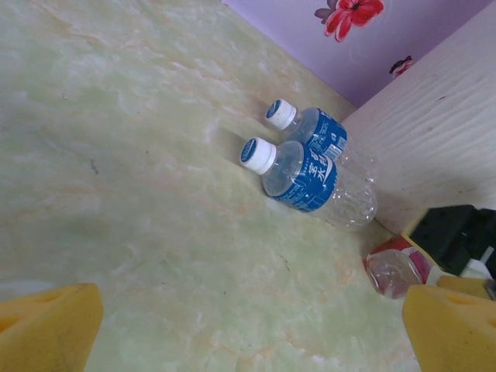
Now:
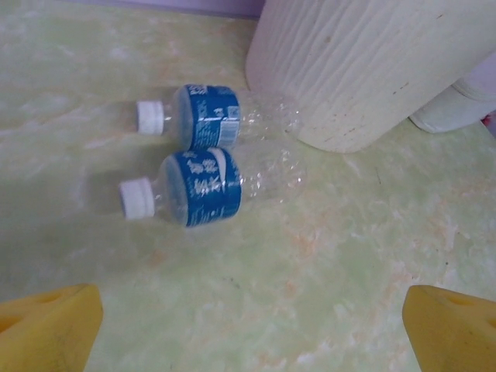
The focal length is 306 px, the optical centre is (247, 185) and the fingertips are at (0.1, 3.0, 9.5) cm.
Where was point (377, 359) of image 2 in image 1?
out of view
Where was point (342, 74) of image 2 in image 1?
[428, 159]
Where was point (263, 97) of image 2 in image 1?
[361, 147]
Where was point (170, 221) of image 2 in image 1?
[260, 190]
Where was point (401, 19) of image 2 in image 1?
[493, 138]
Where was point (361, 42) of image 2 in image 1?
[456, 140]
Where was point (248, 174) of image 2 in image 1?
[340, 186]
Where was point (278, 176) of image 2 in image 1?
[359, 199]
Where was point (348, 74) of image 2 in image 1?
[433, 160]
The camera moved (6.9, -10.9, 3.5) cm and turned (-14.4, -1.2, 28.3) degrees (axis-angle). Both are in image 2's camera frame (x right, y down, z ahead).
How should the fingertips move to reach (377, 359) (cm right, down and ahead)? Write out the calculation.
In image 1: out of view, so can't triangulate
Estimated depth ≈ 27.8 cm
Right of the camera ≈ 11.9 cm
Down from the camera ≈ 16.0 cm
From the fingertips = (right, down, depth) − fingertips = (11.9, 16.0, 27.8) − (0.1, 3.0, 9.5) = (11.8, 13.0, 18.3) cm
Between the fingers? no
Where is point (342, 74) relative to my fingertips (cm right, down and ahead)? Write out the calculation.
In image 1: (428, 159)
Lens distortion: small
Without the rotation = (428, 159) rotated by (14.4, 1.2, -28.3) degrees = (396, -16)
Shift in y = -16 − 74 = -90 px
Pixels from centre = -16 − 185 = -201 px
Depth = (focal length × move down − pixels from centre × move ahead) / shift = (306 × (-10.9) − (-201) × 3.5) / (-90) = (-3335.4 − (-703.5)) / (-90) = -2631.9 / (-90) = 29.2 cm
Right of the camera = (x − centre x) × depth / focal length = (342 − 247) × 29.2 / 306 = 9.1 cm
Down from the camera = (y − centre y) × depth / focal length = (74 − 185) × 29.2 / 306 = -10.6 cm
From the fingertips = (right, down, depth) − fingertips = (9.1, -10.6, 29.2) − (0.1, 3.0, 9.5) = (9.0, -13.6, 19.7) cm
Between the fingers? no
